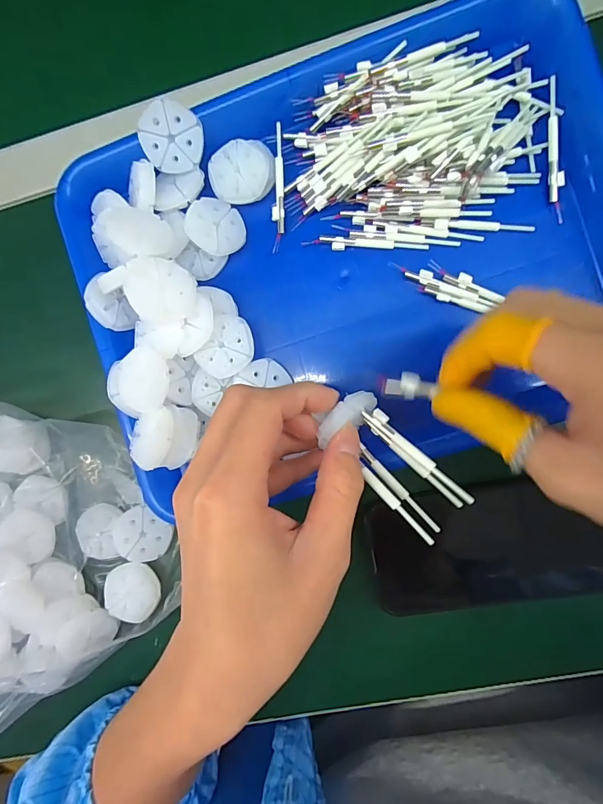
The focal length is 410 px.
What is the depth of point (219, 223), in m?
0.26
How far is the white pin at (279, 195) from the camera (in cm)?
26.9
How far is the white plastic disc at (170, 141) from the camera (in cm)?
25.5
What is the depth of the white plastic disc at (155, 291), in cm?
24.1
